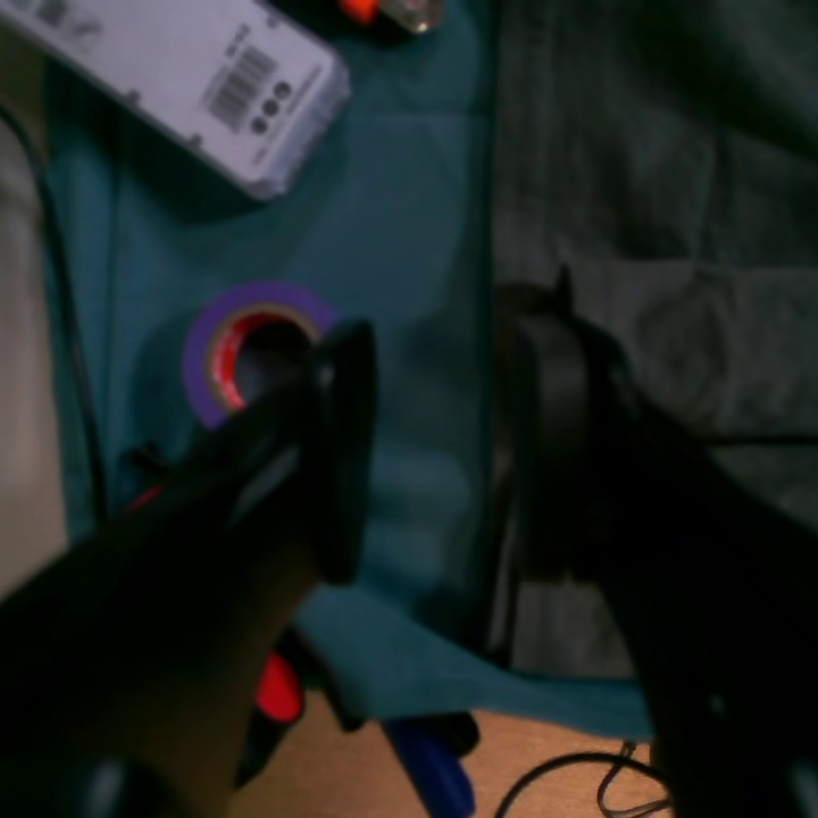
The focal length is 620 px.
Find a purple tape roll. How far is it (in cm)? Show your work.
Location: (267, 302)
Endpoints: (185, 389), (303, 289)
Size in pixels = √((303 - 185)² + (389 - 289)²) = 155 px
Real size ≈ 4.7 cm
Distance = focal length · real size / size in pixels = 620 · 4.7 / 155 = 18.8 cm
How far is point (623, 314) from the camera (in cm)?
18.1
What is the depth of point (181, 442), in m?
0.20
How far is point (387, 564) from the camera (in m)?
0.20
